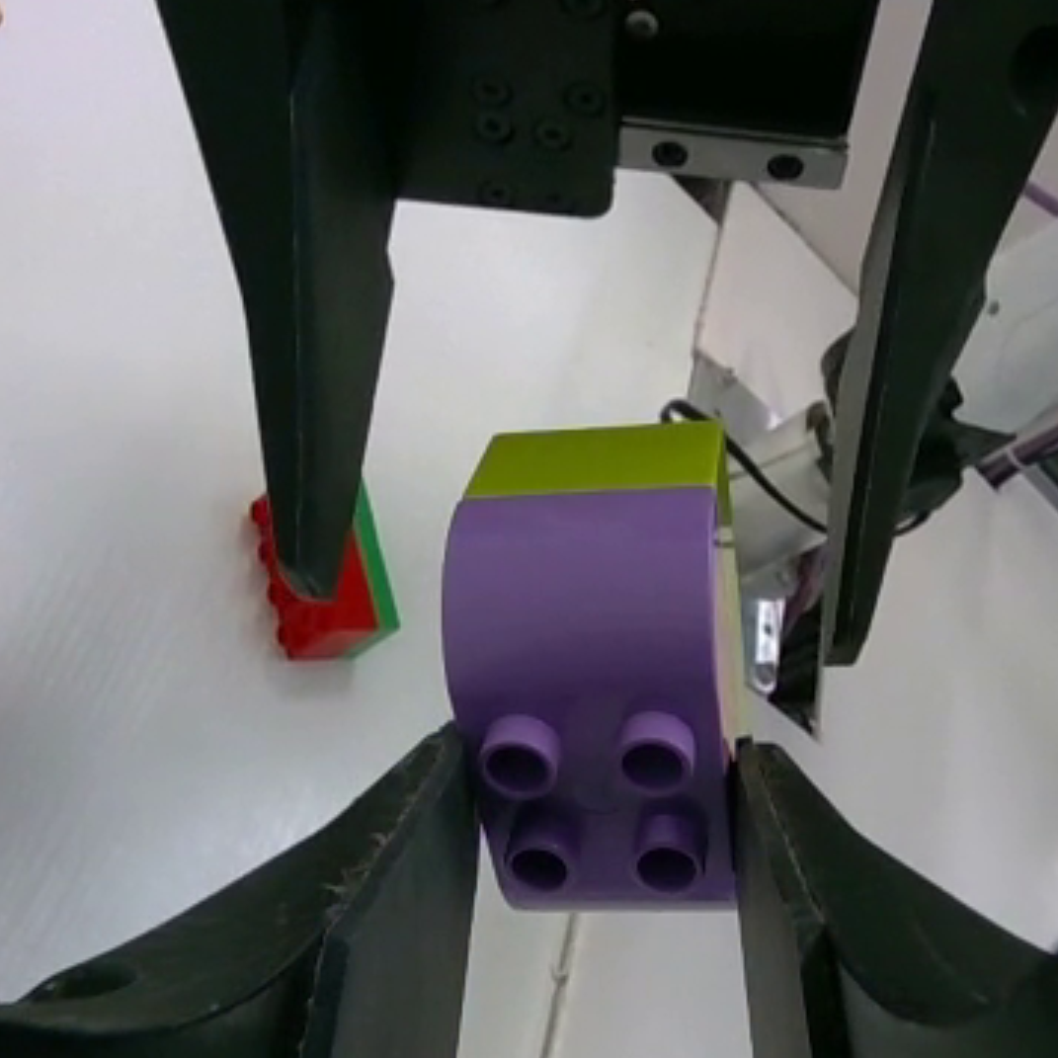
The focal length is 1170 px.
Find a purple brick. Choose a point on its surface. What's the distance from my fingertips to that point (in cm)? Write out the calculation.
Where the fingertips would meet: at (604, 765), depth ≈ 14.9 cm
Purple brick: at (576, 597), depth ≈ 13.3 cm
Ahead = object depth − fingertip depth = 13.3 − 14.9 = -1.6 cm
Right of the fingertips ≈ -0.2 cm
Down from the fingertips ≈ -2.1 cm
Distance = √(ahead² + right² + down²) = √((-1.6)² + (-0.2)² + (-2.1)²) = 2.6 cm
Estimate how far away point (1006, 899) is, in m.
0.700
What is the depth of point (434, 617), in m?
0.470
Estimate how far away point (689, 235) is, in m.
0.737
